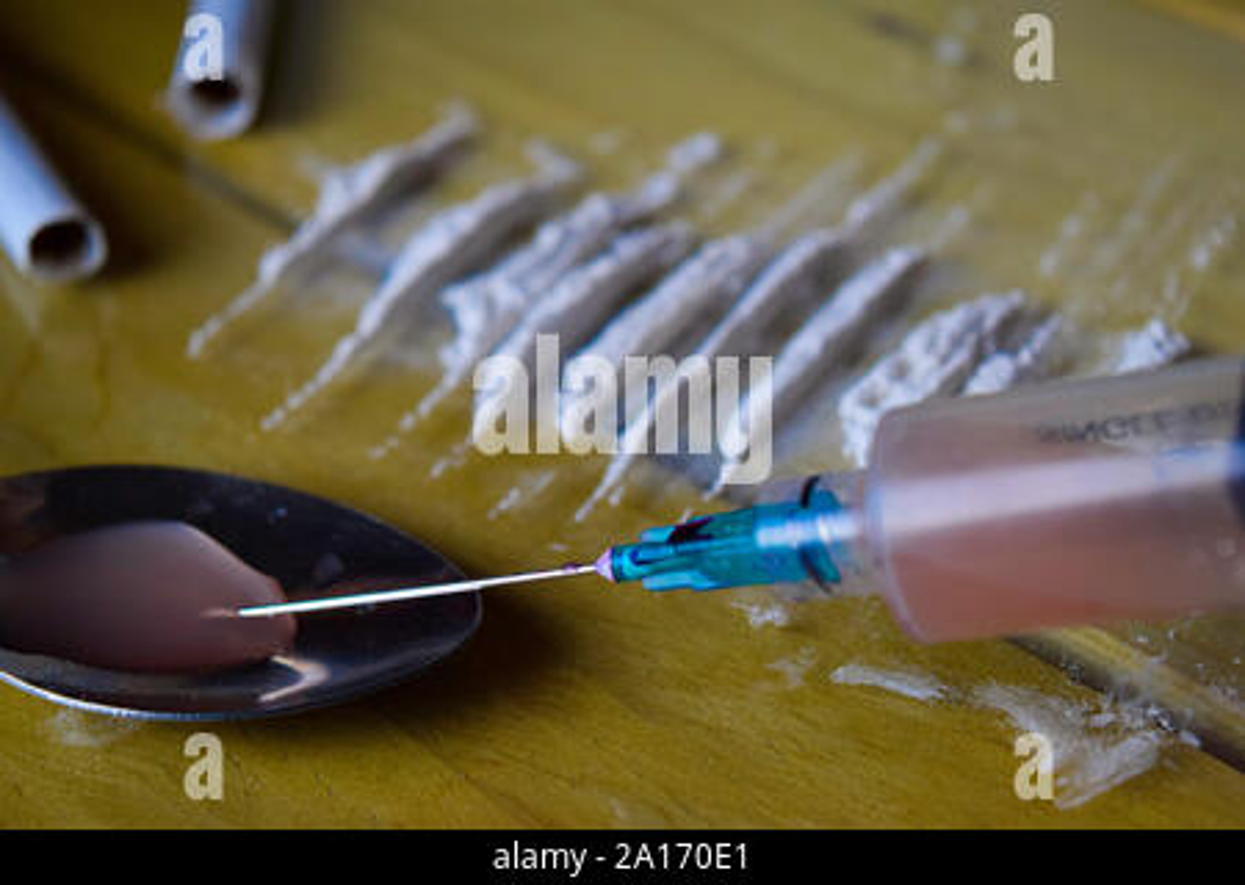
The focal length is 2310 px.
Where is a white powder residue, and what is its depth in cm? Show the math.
Position in the image: (441, 264)
Edge pixels: (264, 418), (563, 159)
Span in the image = sqrt((563 - 264)**2 + (418 - 159)**2) = 396 px
True span ~ 3.8 cm
Distance = focal length * true span / span in the image = 2310 * 3.8 / 396 = 22.2 cm
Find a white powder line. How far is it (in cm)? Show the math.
Position in the image: (778, 291)
Edge pixels: (576, 521), (925, 139)
Span in the image = sqrt((925 - 576)**2 + (521 - 139)**2) = 517 px
True span ~ 4.9 cm
Distance = focal length * true span / span in the image = 2310 * 4.9 / 517 = 21.9 cm
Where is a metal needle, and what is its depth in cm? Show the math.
Position in the image: (413, 593)
Edge pixels: (239, 615), (596, 571)
Span in the image = sqrt((596 - 239)**2 + (615 - 571)**2) = 360 px
True span ~ 2.8 cm
Distance = focal length * true span / span in the image = 2310 * 2.8 / 360 = 18.0 cm
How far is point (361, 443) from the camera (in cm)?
20.1
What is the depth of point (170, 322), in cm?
21.2
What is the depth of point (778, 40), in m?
0.249
